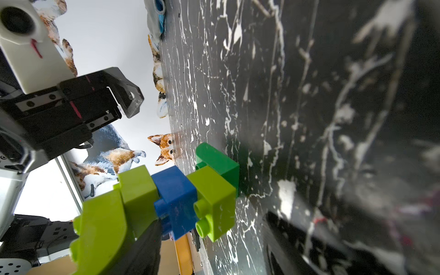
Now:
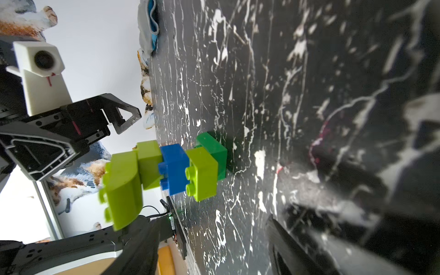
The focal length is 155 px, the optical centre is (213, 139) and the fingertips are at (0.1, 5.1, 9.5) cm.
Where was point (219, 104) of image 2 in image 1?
[231, 104]
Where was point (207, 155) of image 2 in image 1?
[218, 178]
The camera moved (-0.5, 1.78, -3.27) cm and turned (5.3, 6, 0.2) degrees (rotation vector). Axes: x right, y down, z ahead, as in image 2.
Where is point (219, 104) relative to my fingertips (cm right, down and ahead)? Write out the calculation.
Match in image 1: (231, 104)
Lens distortion: small
Corrected for the turn = (231, 104) rotated by (-5.3, -6, -0.2) degrees = (214, 119)
Parallax in y = 119 - 104 = 15 px
Pixels from centre = 119 - 139 = -20 px
Depth = (focal length · move down - pixels from centre · move ahead) / parallax = (155 · 1.78 - (-20) · (-3.27)) / 15 = (275.9 - 65.4) / 15 = 210.5 / 15 = 14.0 cm
Right of the camera ≈ 0.5 cm
Down from the camera ≈ -3.0 cm
Offset = (right, down, depth) - fingertips = (0.5, -3.0, 14.0) - (0.1, 5.1, 9.5) = (0.4, -8.1, 4.5) cm
Between the fingers? no
